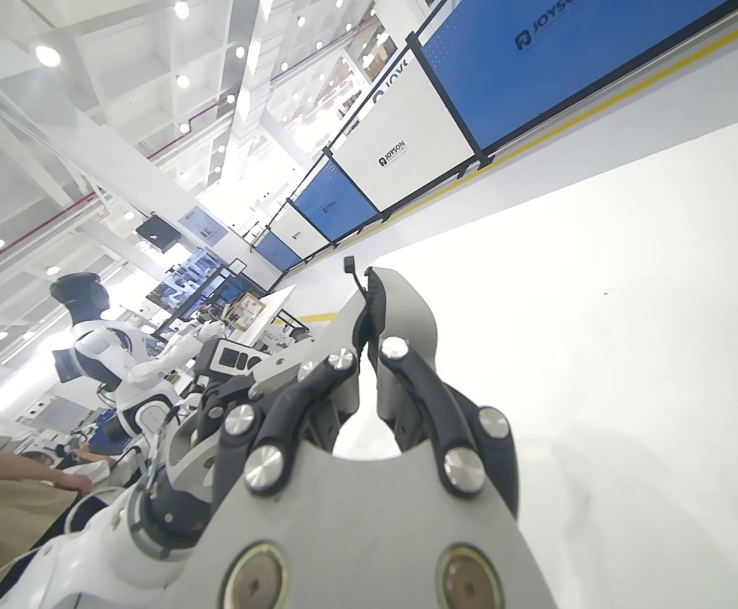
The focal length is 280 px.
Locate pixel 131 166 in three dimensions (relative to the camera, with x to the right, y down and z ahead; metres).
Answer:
(-3.503, -1.817, 3.667)

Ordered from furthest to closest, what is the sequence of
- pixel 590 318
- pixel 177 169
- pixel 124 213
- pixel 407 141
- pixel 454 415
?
1. pixel 177 169
2. pixel 124 213
3. pixel 407 141
4. pixel 590 318
5. pixel 454 415

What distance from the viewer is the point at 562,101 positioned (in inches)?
68.34

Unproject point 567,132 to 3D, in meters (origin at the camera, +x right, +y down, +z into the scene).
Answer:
(1.208, -1.009, 1.641)

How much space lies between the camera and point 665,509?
15.1cm

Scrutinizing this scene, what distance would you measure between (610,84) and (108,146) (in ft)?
18.169

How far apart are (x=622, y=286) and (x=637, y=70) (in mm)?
2207

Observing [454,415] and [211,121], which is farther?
[211,121]

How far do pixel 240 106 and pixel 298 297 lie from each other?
157.02 inches

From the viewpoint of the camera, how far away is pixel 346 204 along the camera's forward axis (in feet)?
10.383

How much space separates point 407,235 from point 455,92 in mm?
1097

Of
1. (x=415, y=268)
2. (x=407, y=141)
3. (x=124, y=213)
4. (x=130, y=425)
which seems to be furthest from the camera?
(x=124, y=213)

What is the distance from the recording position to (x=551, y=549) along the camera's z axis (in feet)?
0.564

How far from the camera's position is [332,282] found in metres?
2.831

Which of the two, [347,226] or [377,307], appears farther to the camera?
[347,226]

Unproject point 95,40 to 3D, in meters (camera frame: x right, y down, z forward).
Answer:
(-3.534, -3.184, 3.166)

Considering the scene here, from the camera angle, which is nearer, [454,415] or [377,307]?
[454,415]

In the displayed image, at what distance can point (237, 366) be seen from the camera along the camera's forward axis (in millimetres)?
269

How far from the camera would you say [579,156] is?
4.698ft

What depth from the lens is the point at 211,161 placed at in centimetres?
511.0

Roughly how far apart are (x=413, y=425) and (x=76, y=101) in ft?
19.269

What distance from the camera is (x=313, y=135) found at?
16.056 feet

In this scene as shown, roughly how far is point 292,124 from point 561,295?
19.874 feet
